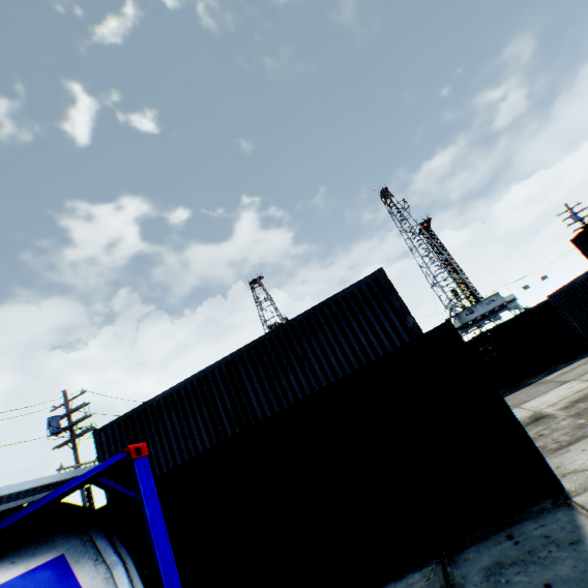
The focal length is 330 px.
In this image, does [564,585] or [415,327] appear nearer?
[564,585]

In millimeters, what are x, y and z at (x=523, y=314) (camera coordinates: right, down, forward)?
(12644, 1203, 17614)

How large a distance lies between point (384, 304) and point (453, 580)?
7.35 m

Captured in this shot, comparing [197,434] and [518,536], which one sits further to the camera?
[197,434]

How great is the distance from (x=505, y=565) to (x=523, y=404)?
9460 millimetres

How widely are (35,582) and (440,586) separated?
4.45 meters

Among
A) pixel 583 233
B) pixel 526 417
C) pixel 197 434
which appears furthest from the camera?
pixel 583 233

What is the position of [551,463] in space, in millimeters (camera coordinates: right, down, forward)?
(4758, 3153, 5847)

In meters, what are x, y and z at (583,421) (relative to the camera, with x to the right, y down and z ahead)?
(6.39, 2.85, 6.97)

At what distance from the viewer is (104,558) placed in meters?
2.75

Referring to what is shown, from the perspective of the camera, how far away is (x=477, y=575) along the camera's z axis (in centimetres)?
396

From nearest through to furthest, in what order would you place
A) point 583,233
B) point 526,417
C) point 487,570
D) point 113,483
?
point 113,483
point 487,570
point 526,417
point 583,233

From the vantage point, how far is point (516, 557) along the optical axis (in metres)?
3.90

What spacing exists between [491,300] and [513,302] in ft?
12.6

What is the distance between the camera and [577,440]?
621cm

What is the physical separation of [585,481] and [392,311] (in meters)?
6.32

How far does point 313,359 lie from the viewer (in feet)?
35.6

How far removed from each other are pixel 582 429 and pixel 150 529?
819cm

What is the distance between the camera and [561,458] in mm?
5832

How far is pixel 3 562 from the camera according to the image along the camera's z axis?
2332 mm

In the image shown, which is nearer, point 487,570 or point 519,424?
point 487,570

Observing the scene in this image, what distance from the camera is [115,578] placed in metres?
2.68

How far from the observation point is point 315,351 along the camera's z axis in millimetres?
10942
